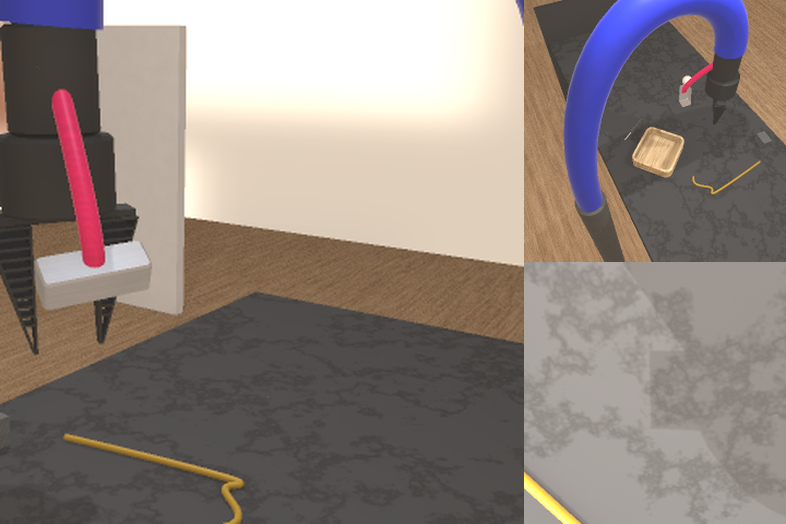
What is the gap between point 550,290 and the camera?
0.817 ft

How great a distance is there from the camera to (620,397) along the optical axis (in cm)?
27.0

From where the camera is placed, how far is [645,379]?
264mm

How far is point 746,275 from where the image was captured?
0.23 m

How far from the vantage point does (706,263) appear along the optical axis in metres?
0.23

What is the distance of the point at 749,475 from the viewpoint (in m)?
0.28
